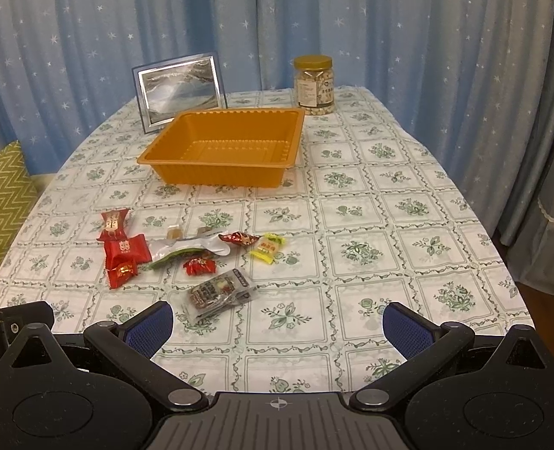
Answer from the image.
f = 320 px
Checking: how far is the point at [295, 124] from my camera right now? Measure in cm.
61.4 centimeters

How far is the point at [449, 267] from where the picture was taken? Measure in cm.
36.8 centimeters

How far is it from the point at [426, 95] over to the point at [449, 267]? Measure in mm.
871 millimeters

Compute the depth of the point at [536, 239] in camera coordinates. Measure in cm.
107.2 centimeters

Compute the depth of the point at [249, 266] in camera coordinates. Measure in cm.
40.0 centimeters

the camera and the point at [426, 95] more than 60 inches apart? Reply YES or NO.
NO

